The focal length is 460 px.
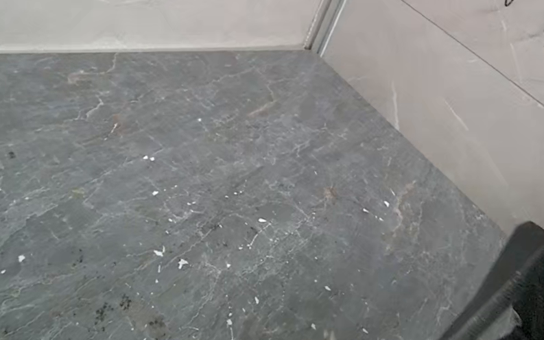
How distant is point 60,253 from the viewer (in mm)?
449

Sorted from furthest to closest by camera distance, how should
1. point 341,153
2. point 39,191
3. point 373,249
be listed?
point 341,153, point 373,249, point 39,191

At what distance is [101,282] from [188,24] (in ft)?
1.540

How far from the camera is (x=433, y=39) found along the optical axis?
815mm

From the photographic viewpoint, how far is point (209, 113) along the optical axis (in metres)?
0.674

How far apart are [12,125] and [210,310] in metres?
0.288

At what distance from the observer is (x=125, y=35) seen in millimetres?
728

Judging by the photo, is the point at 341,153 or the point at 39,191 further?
the point at 341,153

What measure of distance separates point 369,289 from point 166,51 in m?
0.492

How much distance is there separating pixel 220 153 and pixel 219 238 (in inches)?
5.39

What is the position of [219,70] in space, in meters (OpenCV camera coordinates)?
(-0.082, -0.157, 0.766)

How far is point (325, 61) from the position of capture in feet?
3.343

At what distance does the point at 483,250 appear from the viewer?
663 millimetres

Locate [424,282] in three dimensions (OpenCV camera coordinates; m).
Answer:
(0.194, 0.129, 0.576)

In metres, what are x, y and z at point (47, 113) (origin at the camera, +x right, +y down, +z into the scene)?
(-0.253, -0.066, 0.567)

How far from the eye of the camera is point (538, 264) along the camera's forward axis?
0.193 meters

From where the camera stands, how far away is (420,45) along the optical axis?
33.03 inches

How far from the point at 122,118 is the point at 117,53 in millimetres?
139

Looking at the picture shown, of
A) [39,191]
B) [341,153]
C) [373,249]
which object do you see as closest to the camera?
[39,191]

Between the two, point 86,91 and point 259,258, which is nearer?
point 259,258

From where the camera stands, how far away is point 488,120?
0.769 metres

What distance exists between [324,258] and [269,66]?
405 millimetres
